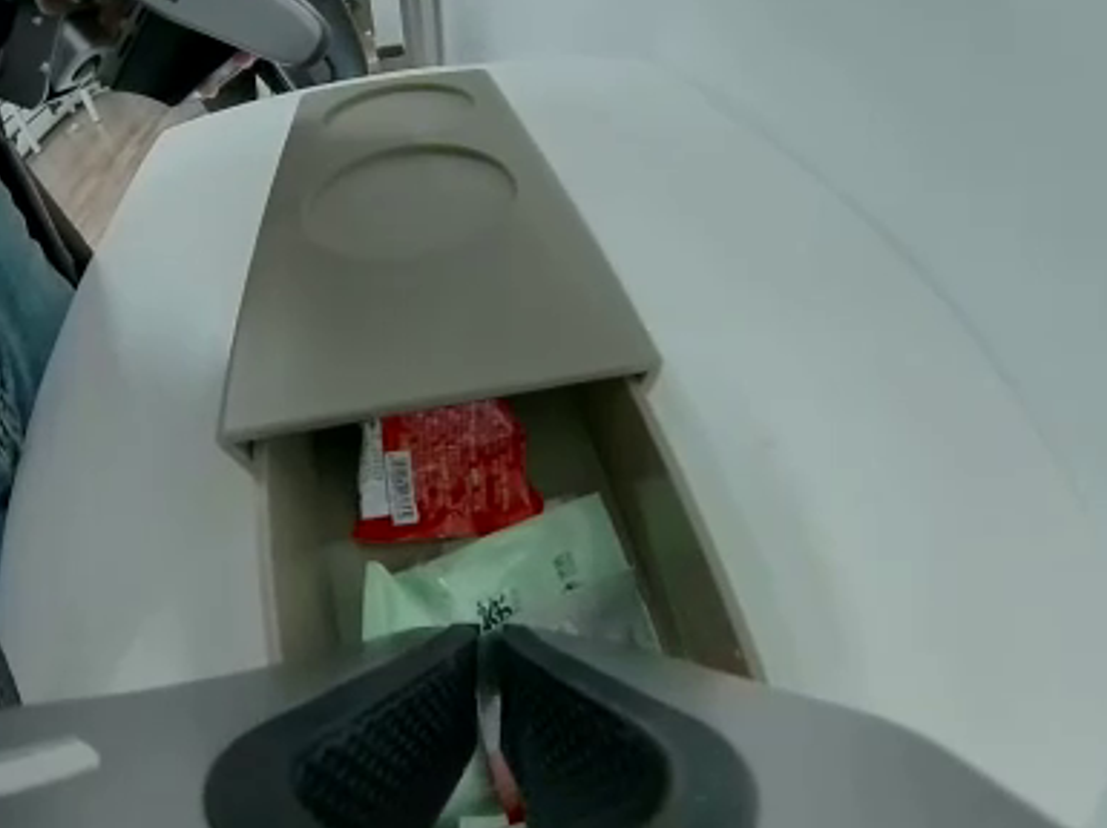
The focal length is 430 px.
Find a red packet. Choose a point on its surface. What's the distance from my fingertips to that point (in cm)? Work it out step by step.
Where the fingertips would meet: at (474, 619), depth ≈ 10.7 cm
Red packet: at (447, 470), depth ≈ 14.4 cm
Forward = object depth − fingertip depth = 14.4 − 10.7 = 3.7 cm
Right of the fingertips ≈ -1.1 cm
Down from the fingertips ≈ -3.5 cm
Straight-line distance = √(forward² + right² + down²) = √(3.7² + (-1.1)² + (-3.5)²) = 5.2 cm
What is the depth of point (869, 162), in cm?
26.0
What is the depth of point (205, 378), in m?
0.20
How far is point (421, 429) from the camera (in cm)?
14.3
